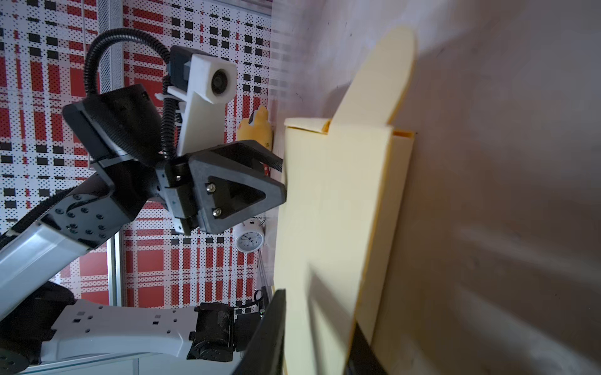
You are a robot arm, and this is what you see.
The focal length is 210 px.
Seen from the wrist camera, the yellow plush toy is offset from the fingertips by eleven centimetres to the left.
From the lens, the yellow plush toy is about forty-six centimetres away.
